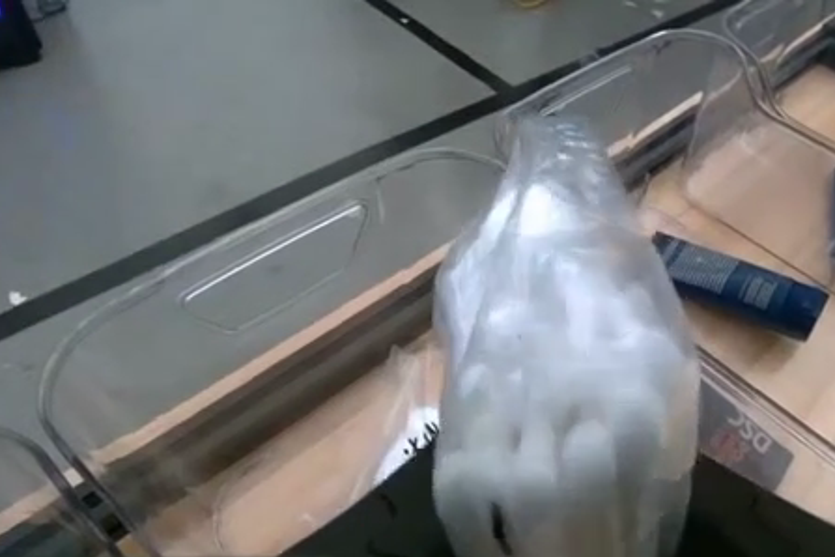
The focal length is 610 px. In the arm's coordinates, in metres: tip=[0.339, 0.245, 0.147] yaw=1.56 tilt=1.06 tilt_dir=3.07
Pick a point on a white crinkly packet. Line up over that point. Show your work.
White crinkly packet: at (561, 374)
Spot straight below the gripper: (551, 447)
Gap right in the picture ≈ -0.007 m
Gap up in the picture ≈ -0.015 m, after correcting for the viewing angle (in raw pixels, the point is above the landing spot)
Picture right, in the arm's axes = (cos(yaw), sin(yaw)) = (cos(1.56), sin(1.56)) = (0.011, 1.000)
Picture up, in the arm's axes = (-sin(yaw), cos(yaw)) = (-1.000, 0.011)
Move = gap right × picture right + gap up × picture up = -0.007 × (0.011, 1.000) + (-0.015) × (-1.000, 0.011) = (0.015, -0.007) m
Goal = tip + move = (0.339, 0.245) + (0.015, -0.007) = (0.354, 0.238) m
Distance to move = √(0.015² + (-0.007)²) = 0.017 m
Lined up already (within 0.02 m)? 0.017 < 0.02, so yes
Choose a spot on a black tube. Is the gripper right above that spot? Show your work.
Black tube: at (738, 283)
Spot straight below the gripper: (551, 447)
Gap right in the picture ≈ 0.133 m
Gap up in the picture ≈ 0.177 m
Picture right, in the arm's axes = (cos(yaw), sin(yaw)) = (cos(1.56), sin(1.56)) = (0.011, 1.000)
Picture up, in the arm's axes = (-sin(yaw), cos(yaw)) = (-1.000, 0.011)
Move = gap right × picture right + gap up × picture up = 0.133 × (0.011, 1.000) + 0.177 × (-1.000, 0.011) = (-0.176, 0.135) m
Goal = tip + move = (0.339, 0.245) + (-0.176, 0.135) = (0.163, 0.380) m
Distance to move = √((-0.176)² + 0.135²) = 0.222 m
Lined up (within 0.02 m)? 0.222 ≥ 0.02, so no
